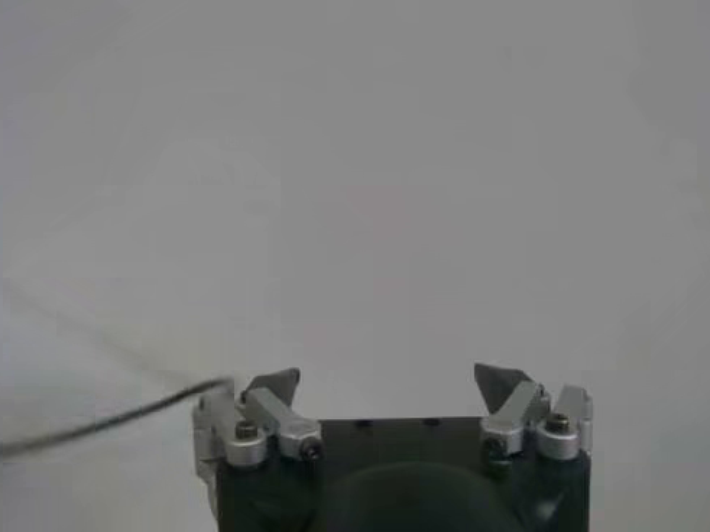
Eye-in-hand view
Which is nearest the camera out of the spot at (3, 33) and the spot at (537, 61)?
spot at (537, 61)

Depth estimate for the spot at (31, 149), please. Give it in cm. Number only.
41.8

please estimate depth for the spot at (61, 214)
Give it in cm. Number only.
42.6

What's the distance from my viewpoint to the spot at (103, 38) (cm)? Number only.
39.1

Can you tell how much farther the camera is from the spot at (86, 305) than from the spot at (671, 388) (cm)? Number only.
6.3

